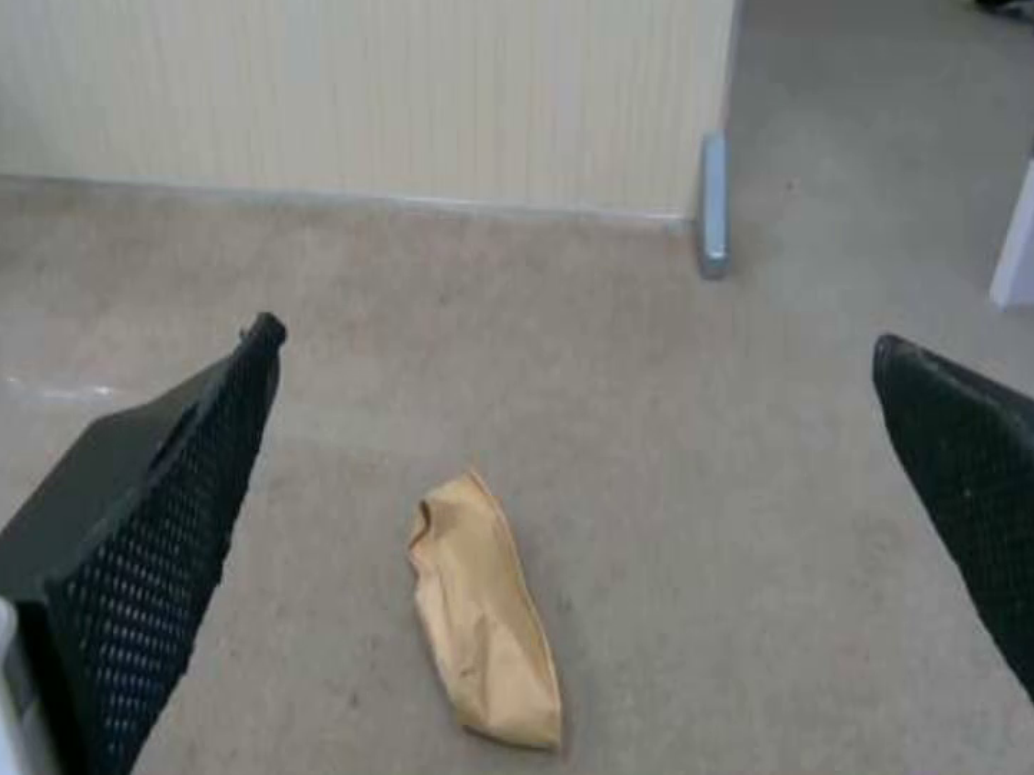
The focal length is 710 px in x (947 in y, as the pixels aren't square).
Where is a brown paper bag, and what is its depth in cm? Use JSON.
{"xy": [476, 608], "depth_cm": 51.3}
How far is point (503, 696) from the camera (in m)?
0.489
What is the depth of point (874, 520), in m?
0.671
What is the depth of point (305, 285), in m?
0.936
